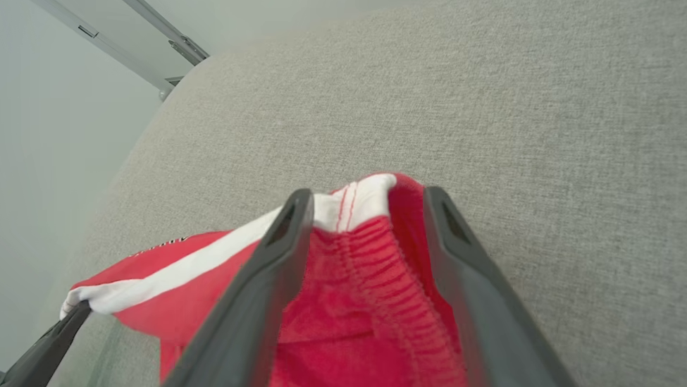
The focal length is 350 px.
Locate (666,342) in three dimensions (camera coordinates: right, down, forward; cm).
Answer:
(10.6, 4.9, 11.0)

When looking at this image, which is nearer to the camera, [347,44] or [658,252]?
[658,252]

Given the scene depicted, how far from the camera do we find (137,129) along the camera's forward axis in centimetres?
88.7

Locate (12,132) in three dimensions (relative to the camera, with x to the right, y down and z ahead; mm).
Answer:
(-675, -124, 698)

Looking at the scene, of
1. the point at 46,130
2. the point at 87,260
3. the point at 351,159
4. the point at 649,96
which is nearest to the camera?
the point at 649,96

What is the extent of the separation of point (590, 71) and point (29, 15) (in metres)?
0.98

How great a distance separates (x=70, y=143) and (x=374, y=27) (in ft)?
2.64

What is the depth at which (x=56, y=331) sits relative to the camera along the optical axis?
9.92 inches

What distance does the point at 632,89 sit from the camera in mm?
151

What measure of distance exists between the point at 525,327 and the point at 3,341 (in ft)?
3.27

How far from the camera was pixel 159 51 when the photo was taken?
3.488 feet

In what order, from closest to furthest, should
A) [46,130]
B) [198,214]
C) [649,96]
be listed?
1. [649,96]
2. [198,214]
3. [46,130]

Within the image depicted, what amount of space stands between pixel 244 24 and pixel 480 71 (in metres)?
0.87

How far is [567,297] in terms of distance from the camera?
0.13 m

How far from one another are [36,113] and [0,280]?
348mm

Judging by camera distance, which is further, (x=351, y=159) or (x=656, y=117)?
(x=351, y=159)

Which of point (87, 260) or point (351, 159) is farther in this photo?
point (87, 260)

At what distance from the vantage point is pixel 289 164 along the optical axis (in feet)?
0.84

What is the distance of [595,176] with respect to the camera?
143 mm

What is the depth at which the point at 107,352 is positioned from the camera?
286 mm

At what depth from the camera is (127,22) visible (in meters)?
0.99

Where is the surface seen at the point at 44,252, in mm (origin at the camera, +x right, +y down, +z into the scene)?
(-649, 127, 766)

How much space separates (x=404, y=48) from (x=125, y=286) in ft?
0.83
